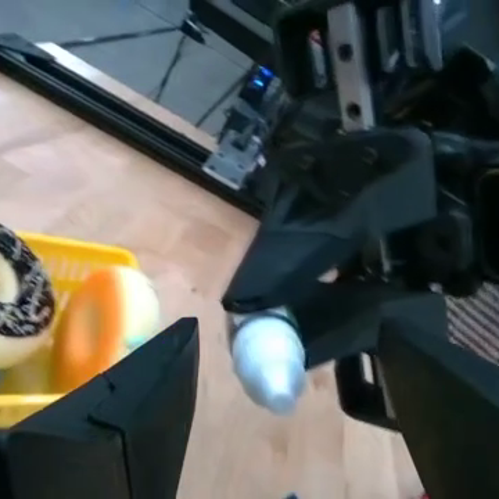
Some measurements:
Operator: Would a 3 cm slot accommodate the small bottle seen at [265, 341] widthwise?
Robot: Yep
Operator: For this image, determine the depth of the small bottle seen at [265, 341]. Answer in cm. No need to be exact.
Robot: About 11 cm.
